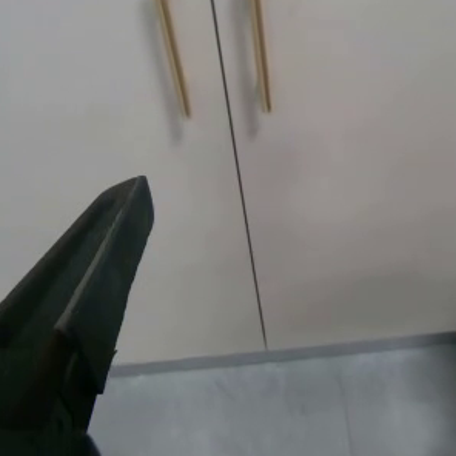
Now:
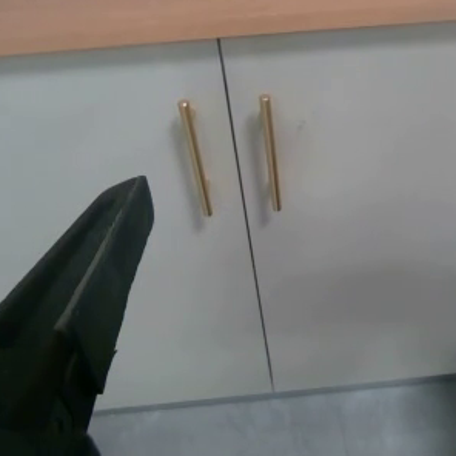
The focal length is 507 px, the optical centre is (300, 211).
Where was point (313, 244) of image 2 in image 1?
[309, 164]
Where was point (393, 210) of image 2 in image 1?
[401, 122]
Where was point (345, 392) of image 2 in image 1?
[346, 357]
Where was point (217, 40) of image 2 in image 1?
out of view
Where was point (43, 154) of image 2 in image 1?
out of view
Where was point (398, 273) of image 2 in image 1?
[405, 204]
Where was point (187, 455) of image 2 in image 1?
[171, 423]
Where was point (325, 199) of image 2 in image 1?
[323, 105]
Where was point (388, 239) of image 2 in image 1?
[395, 160]
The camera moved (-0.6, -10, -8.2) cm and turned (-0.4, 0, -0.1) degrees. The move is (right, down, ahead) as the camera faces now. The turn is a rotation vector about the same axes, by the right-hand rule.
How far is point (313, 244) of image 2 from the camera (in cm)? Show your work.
Match in image 1: (309, 164)
Lens distortion: small
Without the rotation = (309, 164) rotated by (0.4, 0, 0.1) degrees = (309, 160)
Shift in y = 160 - 244 = -84 px
Pixels from centre = 160 - 211 = -51 px
Depth = (focal length * move down - pixels from centre * move ahead) / shift = (507 * (-10) - (-51) * (-8.2)) / (-84) = (-5070 - 418.2) / (-84) = -5488.2 / (-84) = 65.3 cm
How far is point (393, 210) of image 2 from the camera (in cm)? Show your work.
Match in image 1: (401, 122)
Lens distortion: small
Without the rotation = (401, 122) rotated by (0.4, 0, 0.1) degrees = (401, 119)
Shift in y = 119 - 210 = -91 px
Pixels from centre = 119 - 211 = -92 px
Depth = (focal length * move down - pixels from centre * move ahead) / shift = (507 * (-10) - (-92) * (-8.2)) / (-91) = (-5070 - 754.4) / (-91) = -5824.4 / (-91) = 64.0 cm
